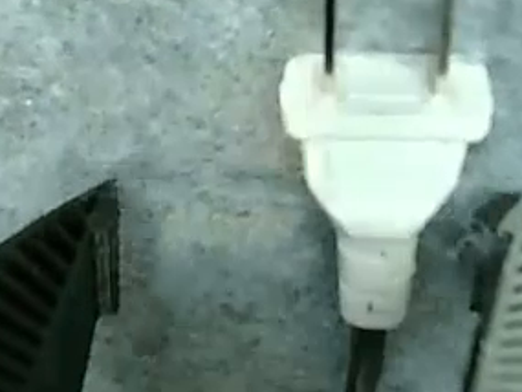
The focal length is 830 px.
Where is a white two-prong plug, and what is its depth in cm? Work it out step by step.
Position in the image: (383, 123)
Endpoints: (304, 173), (492, 116)
Span in pixels = sqrt((492 - 304)^2 + (173 - 116)^2) = 196 px
Real span: about 2.3 cm
Depth = focal length * real span / span in pixels = 830 * 2.3 / 196 = 9.7 cm
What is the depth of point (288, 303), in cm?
13.3
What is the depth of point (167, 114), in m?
0.115
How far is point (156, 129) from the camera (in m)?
0.117
